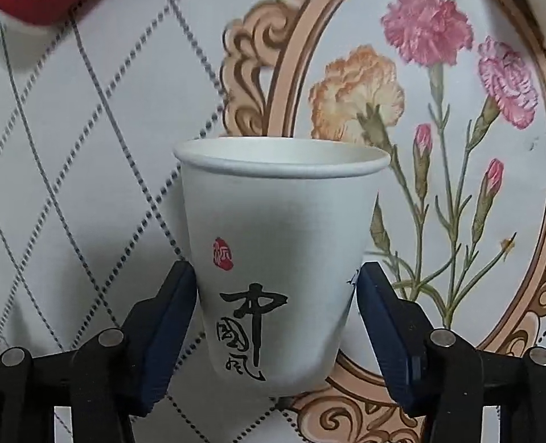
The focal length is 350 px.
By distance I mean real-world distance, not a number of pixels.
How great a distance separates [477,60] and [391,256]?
0.111 metres

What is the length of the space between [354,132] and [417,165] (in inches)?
1.37

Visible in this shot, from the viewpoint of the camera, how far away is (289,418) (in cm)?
18.4

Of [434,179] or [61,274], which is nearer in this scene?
[434,179]

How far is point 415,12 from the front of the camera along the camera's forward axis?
0.471 ft

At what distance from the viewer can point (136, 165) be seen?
16.8cm

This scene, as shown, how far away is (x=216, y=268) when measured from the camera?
97 millimetres

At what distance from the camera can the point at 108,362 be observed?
0.218 feet

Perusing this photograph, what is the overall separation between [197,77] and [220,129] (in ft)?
0.097

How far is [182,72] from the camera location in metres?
0.159

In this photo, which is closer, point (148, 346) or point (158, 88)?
point (148, 346)

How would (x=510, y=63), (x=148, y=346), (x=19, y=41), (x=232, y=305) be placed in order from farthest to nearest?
(x=19, y=41) → (x=510, y=63) → (x=232, y=305) → (x=148, y=346)

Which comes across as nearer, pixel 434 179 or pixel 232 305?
pixel 232 305

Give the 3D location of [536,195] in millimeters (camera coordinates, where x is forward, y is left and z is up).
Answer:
(153, -145, 10)

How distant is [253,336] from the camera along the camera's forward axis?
4.09 inches

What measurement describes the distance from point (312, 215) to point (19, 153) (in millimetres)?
194

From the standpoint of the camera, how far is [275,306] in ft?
0.321

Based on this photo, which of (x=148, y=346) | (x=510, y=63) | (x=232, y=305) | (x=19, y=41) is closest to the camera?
(x=148, y=346)

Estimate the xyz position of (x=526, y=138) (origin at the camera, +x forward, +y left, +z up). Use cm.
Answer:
(14.9, -13.7, 4.0)

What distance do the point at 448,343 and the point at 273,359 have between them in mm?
56

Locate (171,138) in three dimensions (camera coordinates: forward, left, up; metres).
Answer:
(0.164, 0.050, 0.040)

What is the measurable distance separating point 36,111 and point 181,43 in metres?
0.101

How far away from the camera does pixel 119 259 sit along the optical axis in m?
0.177
